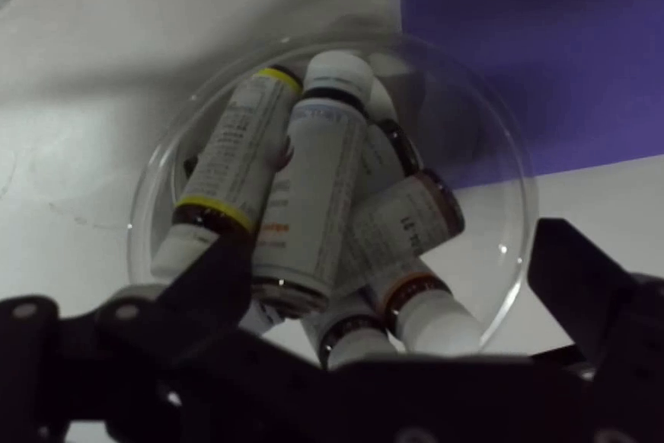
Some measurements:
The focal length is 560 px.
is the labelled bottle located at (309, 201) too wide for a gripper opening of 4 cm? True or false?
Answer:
False.
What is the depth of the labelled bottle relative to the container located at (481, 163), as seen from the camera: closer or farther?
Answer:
closer
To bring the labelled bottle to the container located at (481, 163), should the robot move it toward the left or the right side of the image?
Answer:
right
